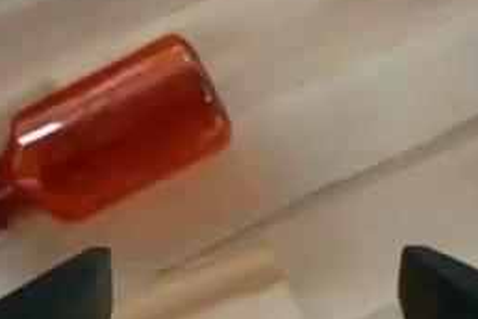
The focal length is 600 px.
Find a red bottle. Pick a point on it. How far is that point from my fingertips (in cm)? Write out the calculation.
Where the fingertips would meet: at (260, 268), depth ≈ 11.0 cm
Red bottle: at (86, 153), depth ≈ 19.9 cm
Ahead = object depth - fingertip depth = 19.9 - 11.0 = 8.9 cm
Right of the fingertips ≈ -4.9 cm
Down from the fingertips ≈ -2.3 cm
Distance = sqrt(ahead^2 + right^2 + down^2) = sqrt(8.9^2 + (-4.9)^2 + (-2.3)^2) = 10.4 cm
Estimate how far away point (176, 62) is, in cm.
20.0
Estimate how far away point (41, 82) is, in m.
0.225
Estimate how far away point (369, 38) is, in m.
0.225
